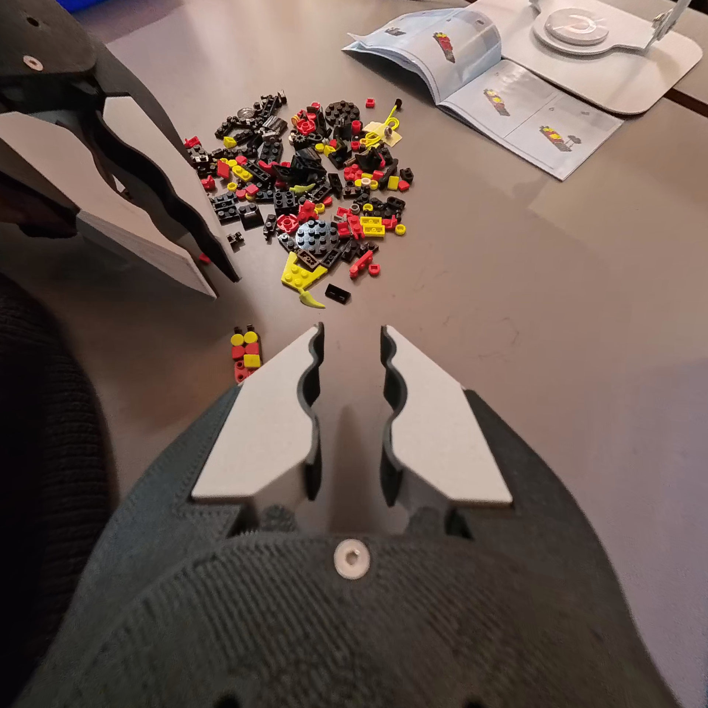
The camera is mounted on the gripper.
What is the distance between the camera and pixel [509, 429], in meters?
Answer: approximately 0.079 m
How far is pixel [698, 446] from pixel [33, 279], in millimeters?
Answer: approximately 439 mm
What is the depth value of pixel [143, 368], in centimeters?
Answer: approximately 18.7 cm
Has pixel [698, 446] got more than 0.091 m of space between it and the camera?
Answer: yes
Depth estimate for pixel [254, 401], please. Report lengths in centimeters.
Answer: approximately 8.8 cm
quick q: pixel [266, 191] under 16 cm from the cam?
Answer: no
